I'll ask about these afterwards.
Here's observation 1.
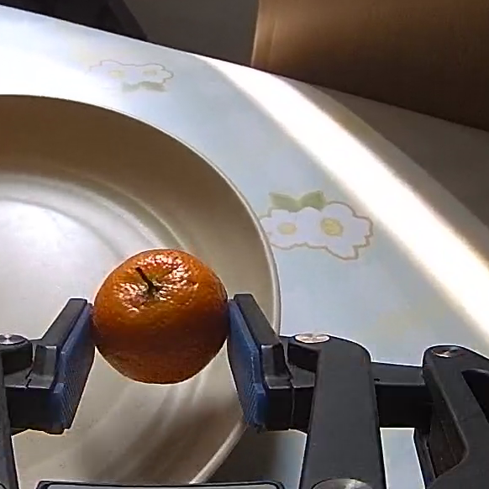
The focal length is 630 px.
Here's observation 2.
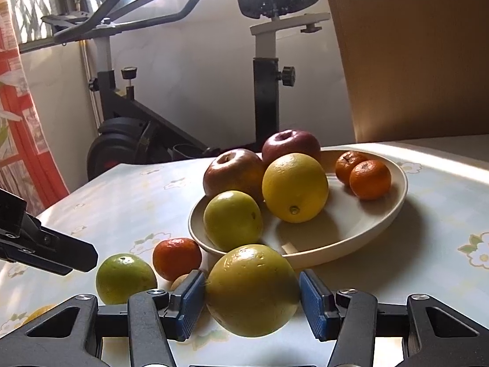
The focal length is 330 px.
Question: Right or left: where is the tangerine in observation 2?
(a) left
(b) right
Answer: (b) right

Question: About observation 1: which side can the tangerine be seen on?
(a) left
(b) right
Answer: (a) left

